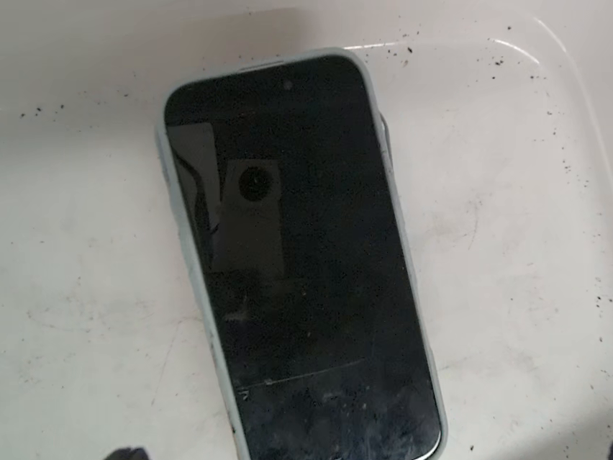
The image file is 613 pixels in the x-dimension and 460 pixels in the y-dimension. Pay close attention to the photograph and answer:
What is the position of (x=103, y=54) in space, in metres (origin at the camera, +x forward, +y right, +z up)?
(0.190, -0.076, 0.063)

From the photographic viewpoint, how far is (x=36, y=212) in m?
0.199

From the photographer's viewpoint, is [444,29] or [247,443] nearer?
[247,443]

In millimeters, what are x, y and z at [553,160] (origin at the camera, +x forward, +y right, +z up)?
(234, 127, 33)

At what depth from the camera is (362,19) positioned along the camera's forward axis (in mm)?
207

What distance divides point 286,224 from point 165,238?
0.060 metres

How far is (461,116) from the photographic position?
225mm

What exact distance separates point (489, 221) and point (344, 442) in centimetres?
11.8

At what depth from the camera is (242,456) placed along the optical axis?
0.174 meters

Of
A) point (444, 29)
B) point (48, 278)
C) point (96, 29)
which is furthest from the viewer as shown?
point (444, 29)

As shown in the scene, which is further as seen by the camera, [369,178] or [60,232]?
[60,232]

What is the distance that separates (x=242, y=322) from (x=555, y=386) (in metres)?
0.167

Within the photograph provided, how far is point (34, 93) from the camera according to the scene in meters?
0.197

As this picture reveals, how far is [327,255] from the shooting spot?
0.577 ft

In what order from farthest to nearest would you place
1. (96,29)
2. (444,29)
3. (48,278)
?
(444,29) → (48,278) → (96,29)

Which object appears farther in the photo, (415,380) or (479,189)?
(479,189)

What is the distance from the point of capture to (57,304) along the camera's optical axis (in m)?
0.201

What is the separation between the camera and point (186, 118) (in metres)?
0.166

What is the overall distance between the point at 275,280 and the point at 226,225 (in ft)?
0.081

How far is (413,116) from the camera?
0.726 ft

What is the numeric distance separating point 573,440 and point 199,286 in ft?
0.661

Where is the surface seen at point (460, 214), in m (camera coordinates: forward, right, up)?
(0.227, 0.075, 0.007)

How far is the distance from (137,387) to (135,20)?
0.132 m
